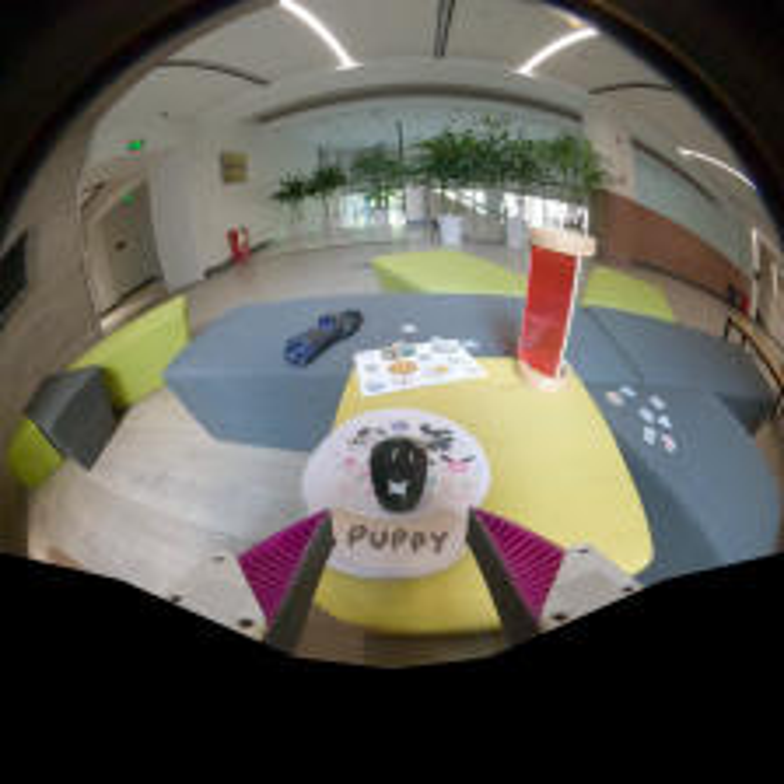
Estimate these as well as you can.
1. Set the gripper width for the black mouse: how wide is it in inches? Roughly is fine.
2
